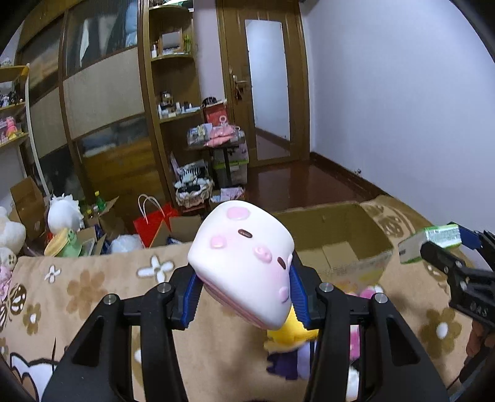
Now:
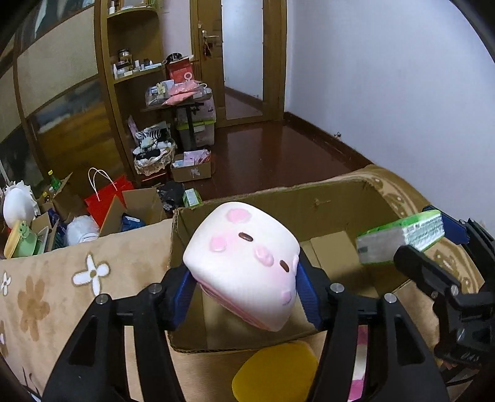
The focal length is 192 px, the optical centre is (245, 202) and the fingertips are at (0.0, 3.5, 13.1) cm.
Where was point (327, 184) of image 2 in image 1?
[335, 206]
